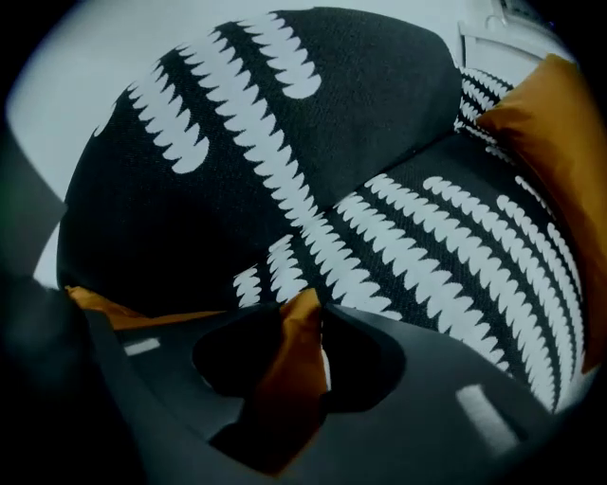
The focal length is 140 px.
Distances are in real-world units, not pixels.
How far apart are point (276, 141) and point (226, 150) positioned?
54mm

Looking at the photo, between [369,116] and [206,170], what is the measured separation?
216 mm

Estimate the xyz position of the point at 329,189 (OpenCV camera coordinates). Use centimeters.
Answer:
(3.7, -7.0, 20.3)

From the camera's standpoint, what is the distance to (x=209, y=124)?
0.341ft

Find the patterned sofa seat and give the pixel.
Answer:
[456,255]

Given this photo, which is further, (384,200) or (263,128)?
(384,200)

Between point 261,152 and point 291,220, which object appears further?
point 291,220

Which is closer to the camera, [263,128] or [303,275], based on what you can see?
[263,128]

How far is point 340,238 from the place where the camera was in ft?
0.65

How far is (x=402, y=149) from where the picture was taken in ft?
0.68

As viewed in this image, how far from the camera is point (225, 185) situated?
0.473ft

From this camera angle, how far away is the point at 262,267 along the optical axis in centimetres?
22.1

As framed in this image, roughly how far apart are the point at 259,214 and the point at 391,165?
0.783 feet

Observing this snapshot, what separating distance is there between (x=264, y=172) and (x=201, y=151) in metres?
0.07

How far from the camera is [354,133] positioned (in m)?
0.16

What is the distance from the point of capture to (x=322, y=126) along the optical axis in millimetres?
145

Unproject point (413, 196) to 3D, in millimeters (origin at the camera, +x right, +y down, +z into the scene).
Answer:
(165, -62, 182)

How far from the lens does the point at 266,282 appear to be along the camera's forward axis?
0.665 ft
